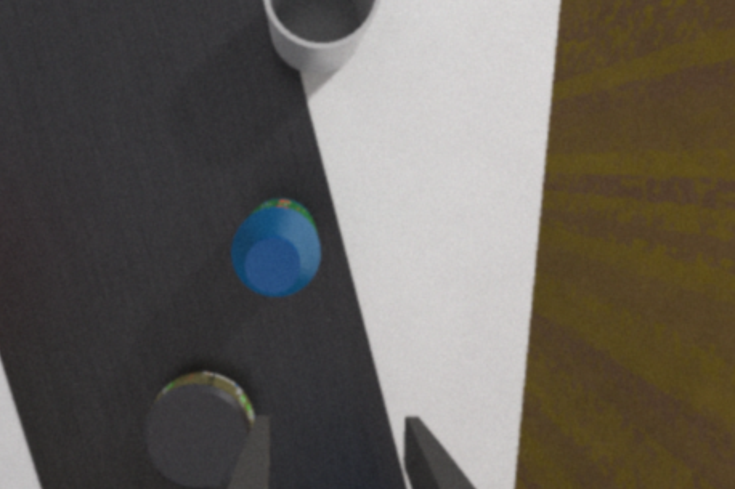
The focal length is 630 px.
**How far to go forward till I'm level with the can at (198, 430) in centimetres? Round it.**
34

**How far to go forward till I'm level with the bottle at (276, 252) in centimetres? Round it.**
22

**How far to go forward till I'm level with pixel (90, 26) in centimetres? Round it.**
39

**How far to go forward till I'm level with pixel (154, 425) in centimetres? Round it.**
34

